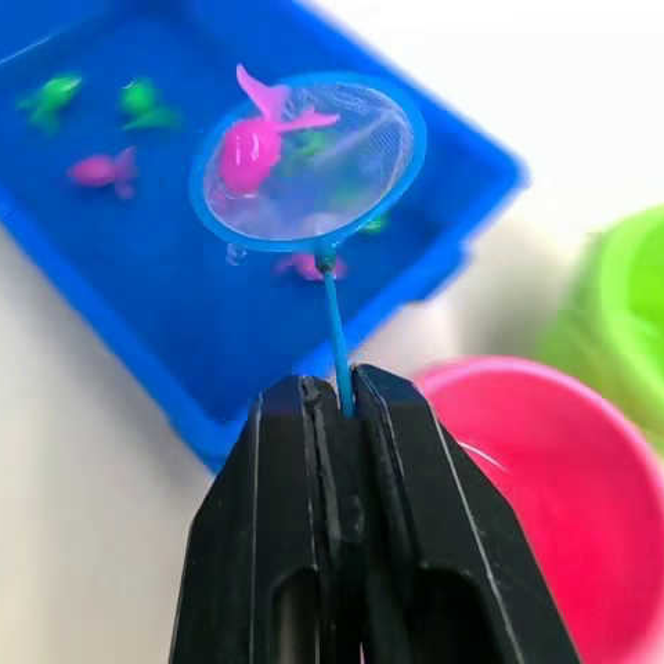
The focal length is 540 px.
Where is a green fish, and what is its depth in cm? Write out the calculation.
Position in the image: (62, 89)
Edge pixels: (34, 123), (59, 77)
Apparent size = sqrt((59 - 34)^2 + (123 - 77)^2) = 52 px
Physical size ≈ 3.2 cm
Depth = focal length * physical size / apparent size = 540 * 3.2 / 52 = 33.2 cm
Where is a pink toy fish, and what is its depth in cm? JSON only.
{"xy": [253, 141], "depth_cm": 18.5}
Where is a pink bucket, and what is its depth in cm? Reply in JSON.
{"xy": [578, 476], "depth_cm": 20.7}
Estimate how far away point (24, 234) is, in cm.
23.2
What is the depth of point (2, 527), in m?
0.238
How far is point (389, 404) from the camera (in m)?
0.073
